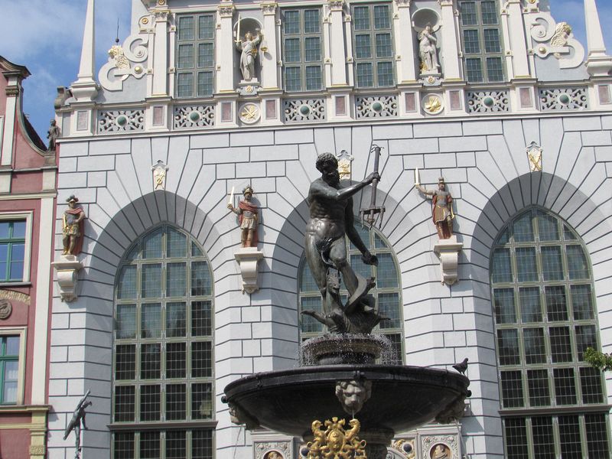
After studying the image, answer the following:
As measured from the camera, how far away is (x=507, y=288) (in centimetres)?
2720

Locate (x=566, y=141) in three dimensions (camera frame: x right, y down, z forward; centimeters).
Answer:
(722, -245, 2767)

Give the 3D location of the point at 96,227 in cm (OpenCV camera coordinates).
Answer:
(-575, -5, 2744)

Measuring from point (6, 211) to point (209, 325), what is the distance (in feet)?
21.8

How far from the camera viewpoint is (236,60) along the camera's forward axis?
29250mm

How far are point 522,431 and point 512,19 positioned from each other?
11920mm

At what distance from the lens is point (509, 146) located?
27625 mm

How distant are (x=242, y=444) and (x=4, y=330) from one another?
721 cm

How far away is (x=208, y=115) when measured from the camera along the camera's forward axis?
1123 inches

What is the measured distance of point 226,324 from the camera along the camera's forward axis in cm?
2661

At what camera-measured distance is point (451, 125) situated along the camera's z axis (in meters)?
27.9

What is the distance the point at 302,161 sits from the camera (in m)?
27.7

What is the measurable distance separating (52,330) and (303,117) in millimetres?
9064

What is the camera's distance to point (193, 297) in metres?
27.4

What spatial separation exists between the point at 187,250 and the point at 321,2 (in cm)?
845

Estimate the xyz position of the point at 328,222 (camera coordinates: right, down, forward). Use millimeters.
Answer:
(353, -114, 15617)

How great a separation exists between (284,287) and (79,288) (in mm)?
5559

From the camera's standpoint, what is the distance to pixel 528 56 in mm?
28859
